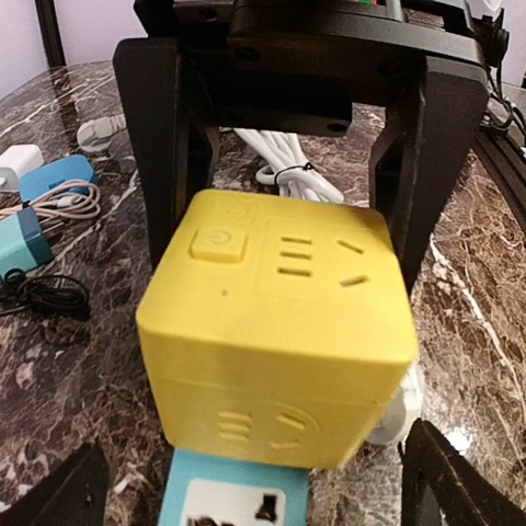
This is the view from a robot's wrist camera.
Prompt: If this photo were printed on thin paper and viewed through the back against a light, would the yellow cube at pixel column 277, row 334 appear to the left or right of the blue cube socket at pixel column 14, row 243?
Response: Left

Prompt: Which direction, right or left in the image, do you nudge the yellow cube at pixel column 277, row 334 to move it nearer the blue cube socket?
Response: Left

Prompt: Pulled directly away from the camera, would the blue cube socket lead the way ahead of the yellow cube at pixel column 277, row 334?
Response: Yes

Prompt: With focus locked on the yellow cube at pixel column 277, row 334, does the white charger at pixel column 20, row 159 sit behind the focus or in front of the focus?
Response: Behind the focus

Prompt: From the middle of the image, which direction, right or left, should a sideways sweep go so that it reaches the border having never met the white charger?
Response: Right

Prompt: If the camera rolled a full turn around its lens axis, which side of the image would the white charger be on, right or left?
Response: Left

